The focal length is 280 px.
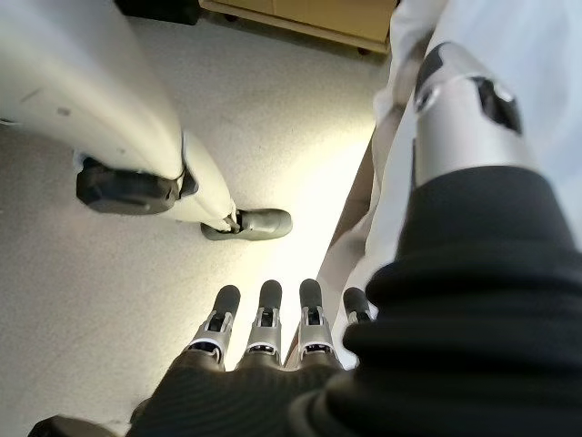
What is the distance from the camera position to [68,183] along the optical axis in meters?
0.58

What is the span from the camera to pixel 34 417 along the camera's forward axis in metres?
0.49

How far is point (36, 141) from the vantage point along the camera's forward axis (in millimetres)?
611

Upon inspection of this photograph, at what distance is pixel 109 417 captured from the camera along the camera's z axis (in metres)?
0.48
